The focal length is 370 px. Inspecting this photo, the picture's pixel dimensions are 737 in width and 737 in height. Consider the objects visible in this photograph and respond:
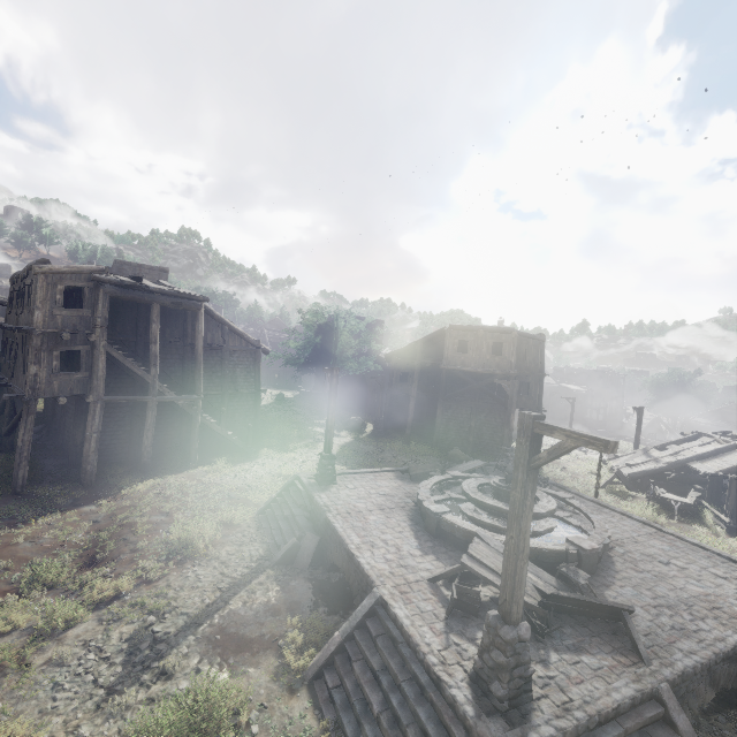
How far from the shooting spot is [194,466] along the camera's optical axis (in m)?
20.1

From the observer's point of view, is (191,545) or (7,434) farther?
(7,434)

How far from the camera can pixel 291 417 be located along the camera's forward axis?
30.4 m

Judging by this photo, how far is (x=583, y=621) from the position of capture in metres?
8.30

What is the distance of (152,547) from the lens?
480 inches

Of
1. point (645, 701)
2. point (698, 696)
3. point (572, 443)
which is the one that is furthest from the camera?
point (698, 696)

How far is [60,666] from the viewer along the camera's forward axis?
770cm

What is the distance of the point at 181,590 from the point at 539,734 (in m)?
9.18

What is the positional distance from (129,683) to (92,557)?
6.59m

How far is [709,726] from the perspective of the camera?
7695mm

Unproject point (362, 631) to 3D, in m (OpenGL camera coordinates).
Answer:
(-0.14, -5.82, -8.16)

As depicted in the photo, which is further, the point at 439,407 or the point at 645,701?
the point at 439,407

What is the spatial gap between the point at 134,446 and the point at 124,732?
1604 cm

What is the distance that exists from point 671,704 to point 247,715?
25.3 ft

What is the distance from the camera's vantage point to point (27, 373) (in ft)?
50.0

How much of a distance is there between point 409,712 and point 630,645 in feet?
16.2

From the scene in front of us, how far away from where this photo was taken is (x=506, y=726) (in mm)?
5672

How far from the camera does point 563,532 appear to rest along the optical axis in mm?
11570

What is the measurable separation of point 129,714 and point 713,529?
945 inches

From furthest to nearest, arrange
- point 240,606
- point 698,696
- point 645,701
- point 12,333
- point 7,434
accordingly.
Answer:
point 12,333 > point 7,434 > point 240,606 > point 698,696 > point 645,701

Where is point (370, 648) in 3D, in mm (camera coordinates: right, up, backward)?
(36, -5873, -7719)

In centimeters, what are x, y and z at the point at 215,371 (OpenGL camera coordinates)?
(-969, -18, -2341)

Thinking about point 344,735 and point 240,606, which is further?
point 240,606
